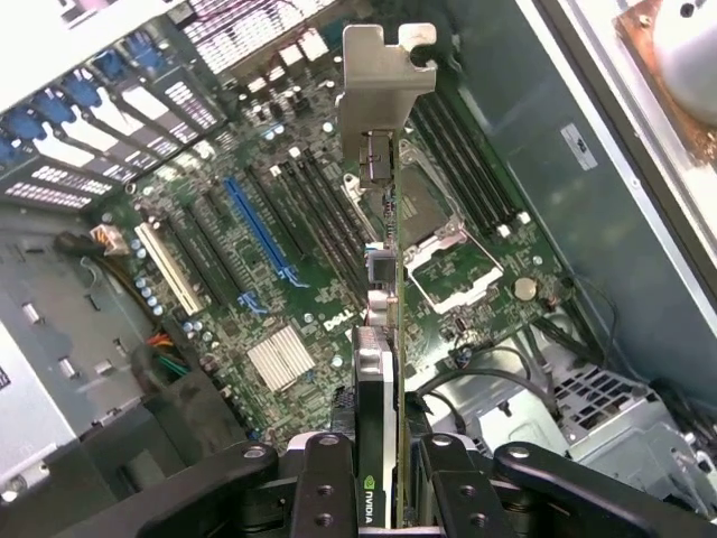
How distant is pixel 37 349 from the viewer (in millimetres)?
246

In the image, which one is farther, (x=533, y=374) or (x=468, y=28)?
(x=533, y=374)

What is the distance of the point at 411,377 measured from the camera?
0.385 meters

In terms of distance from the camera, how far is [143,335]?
35.7 centimetres

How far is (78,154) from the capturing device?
292 mm

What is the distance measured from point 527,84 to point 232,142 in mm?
236

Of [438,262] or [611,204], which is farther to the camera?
[438,262]

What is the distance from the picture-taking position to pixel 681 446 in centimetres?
25.9

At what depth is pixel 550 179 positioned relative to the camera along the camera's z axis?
1.066ft

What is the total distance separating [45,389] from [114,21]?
19.7 cm

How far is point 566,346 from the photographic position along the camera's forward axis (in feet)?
1.310

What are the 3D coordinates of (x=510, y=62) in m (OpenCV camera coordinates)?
(0.098, -0.136, 0.282)

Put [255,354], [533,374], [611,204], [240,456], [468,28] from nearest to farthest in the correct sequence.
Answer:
[240,456] → [611,204] → [468,28] → [255,354] → [533,374]

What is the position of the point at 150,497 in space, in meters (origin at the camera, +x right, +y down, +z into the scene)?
(-0.039, 0.042, 0.082)

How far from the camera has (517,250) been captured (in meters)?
0.383

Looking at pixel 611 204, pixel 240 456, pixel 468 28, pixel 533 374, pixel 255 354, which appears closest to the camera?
pixel 240 456

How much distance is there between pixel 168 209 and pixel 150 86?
0.126 metres

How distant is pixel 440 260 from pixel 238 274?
17.4cm

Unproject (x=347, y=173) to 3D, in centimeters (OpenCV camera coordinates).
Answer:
(-0.8, -8.6, 37.8)

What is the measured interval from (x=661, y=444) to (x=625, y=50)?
1.143 feet

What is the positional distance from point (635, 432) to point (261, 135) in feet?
1.204

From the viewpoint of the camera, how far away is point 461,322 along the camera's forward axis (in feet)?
1.218

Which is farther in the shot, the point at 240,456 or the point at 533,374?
the point at 533,374
